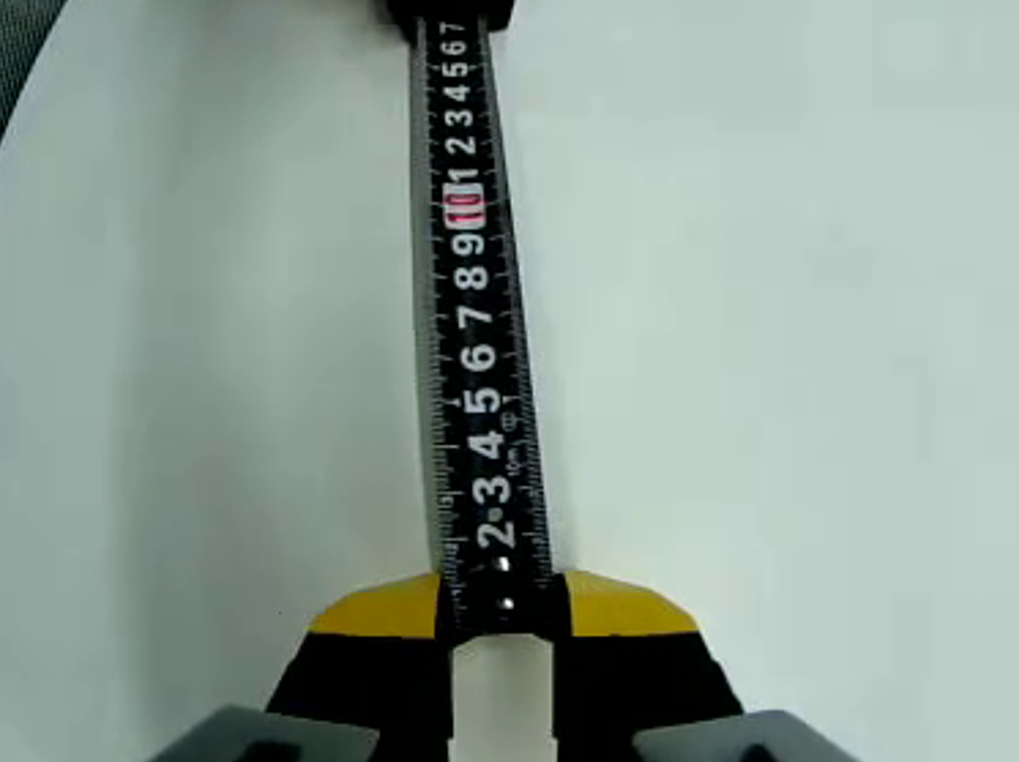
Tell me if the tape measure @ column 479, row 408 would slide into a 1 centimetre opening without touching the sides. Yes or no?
No.
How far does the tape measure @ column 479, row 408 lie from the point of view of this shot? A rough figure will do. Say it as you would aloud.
Thirteen centimetres.
